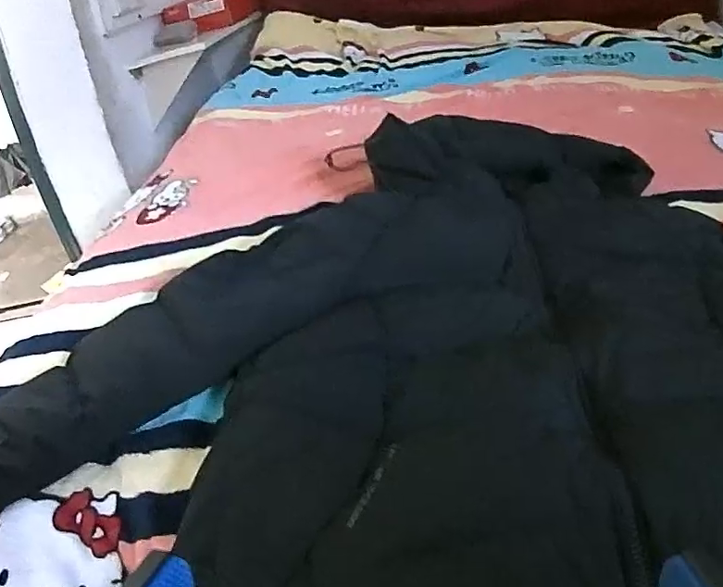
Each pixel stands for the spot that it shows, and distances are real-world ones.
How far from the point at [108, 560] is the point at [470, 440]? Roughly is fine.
26 centimetres

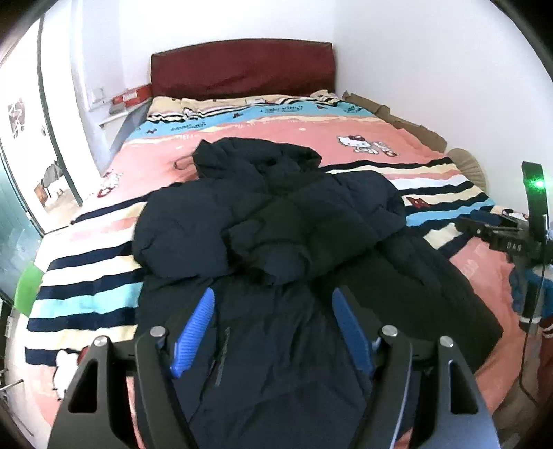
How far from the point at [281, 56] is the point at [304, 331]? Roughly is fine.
177 centimetres

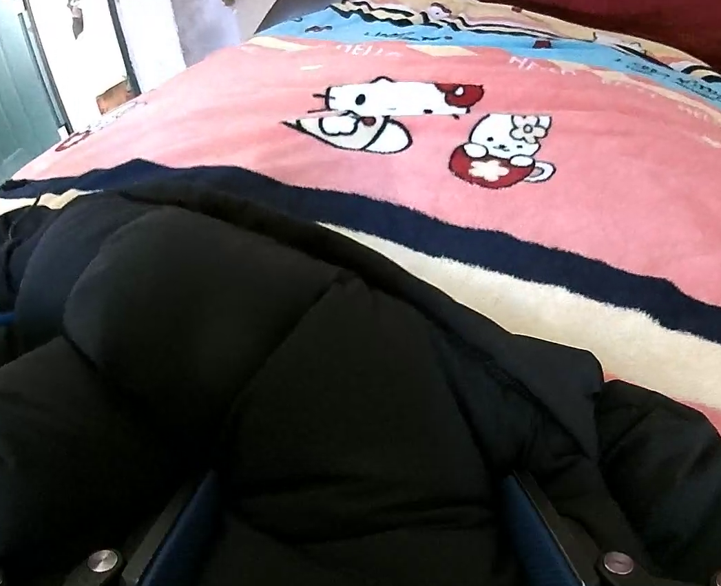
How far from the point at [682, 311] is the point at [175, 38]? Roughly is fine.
127 centimetres

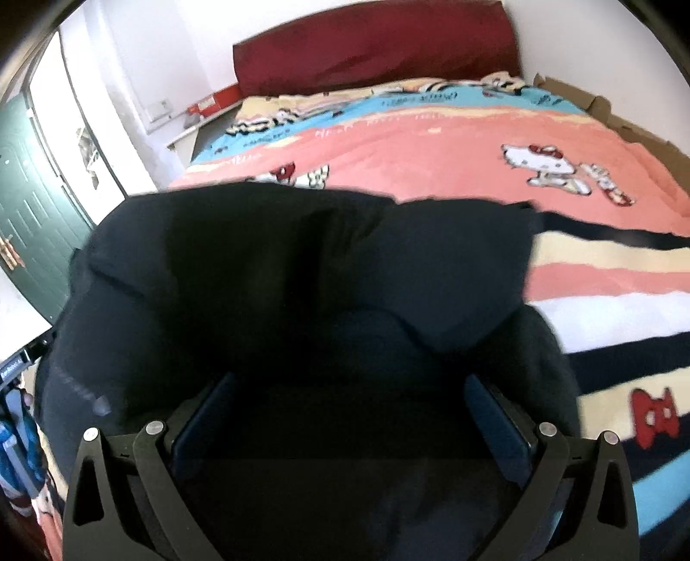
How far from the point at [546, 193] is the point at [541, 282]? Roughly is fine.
17 centimetres

